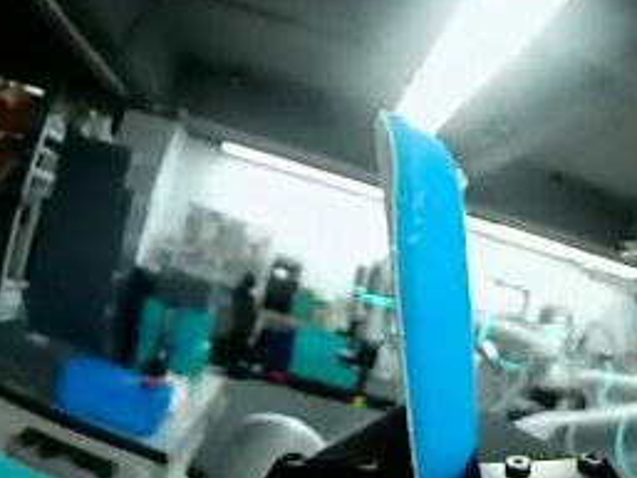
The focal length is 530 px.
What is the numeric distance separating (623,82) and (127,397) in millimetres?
2822

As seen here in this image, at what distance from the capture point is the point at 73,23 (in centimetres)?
377.9

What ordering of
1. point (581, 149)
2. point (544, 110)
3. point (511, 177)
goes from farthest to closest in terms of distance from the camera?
1. point (511, 177)
2. point (581, 149)
3. point (544, 110)

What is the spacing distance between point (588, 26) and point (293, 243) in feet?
10.910

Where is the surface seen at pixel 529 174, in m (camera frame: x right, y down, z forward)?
(2.030, -0.631, 4.774)

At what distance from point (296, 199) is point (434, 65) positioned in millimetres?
3154

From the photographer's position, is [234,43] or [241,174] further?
[241,174]

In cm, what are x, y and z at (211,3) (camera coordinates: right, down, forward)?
(-91.1, -180.2, 377.3)

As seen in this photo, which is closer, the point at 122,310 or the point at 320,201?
the point at 122,310

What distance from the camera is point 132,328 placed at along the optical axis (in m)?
2.025

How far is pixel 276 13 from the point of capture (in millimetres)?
3600

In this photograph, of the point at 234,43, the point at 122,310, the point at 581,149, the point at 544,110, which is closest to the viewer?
the point at 122,310

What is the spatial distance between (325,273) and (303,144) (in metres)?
1.226

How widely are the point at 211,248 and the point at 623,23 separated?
3.992m

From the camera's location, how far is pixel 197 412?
1.728 metres

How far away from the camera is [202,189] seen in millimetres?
5209

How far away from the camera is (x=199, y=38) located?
4416mm

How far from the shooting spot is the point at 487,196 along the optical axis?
479.0 centimetres

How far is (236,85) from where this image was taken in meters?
5.113

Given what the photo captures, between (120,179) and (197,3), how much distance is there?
2.614m

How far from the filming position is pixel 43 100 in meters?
4.035

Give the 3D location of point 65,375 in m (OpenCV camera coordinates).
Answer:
(-0.798, 0.408, 1.447)

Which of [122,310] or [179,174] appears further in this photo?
[179,174]
